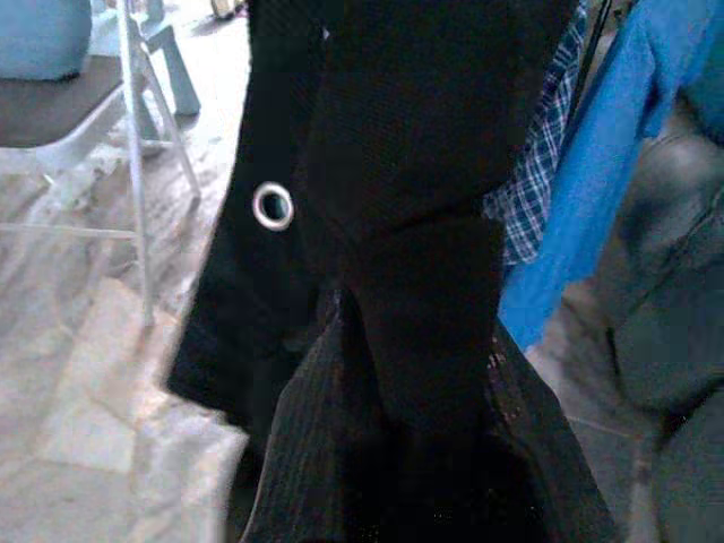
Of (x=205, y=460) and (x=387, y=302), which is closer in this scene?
(x=387, y=302)

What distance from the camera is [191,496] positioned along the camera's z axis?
29.58 inches

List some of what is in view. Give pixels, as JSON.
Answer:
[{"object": "metal eyelet", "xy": [273, 206]}]

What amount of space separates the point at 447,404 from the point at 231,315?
92 mm

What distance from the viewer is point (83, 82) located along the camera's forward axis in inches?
31.48

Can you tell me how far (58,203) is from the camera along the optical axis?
116.3 centimetres

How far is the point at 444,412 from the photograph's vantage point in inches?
2.38

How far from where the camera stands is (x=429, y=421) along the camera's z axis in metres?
0.06

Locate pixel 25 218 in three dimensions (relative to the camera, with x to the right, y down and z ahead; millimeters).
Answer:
(-825, -118, 1124)

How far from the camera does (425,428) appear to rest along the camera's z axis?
6.1cm

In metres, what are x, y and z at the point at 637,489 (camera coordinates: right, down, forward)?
(0.493, 0.399, 0.829)

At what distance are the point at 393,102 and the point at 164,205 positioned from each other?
124.4 centimetres

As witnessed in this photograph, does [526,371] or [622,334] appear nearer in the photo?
[526,371]

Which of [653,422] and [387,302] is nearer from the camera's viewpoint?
[387,302]

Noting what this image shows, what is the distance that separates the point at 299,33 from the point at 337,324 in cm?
5.9

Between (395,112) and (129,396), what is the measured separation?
93.1cm

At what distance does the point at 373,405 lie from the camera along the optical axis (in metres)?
0.06

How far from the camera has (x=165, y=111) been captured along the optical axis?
971 mm
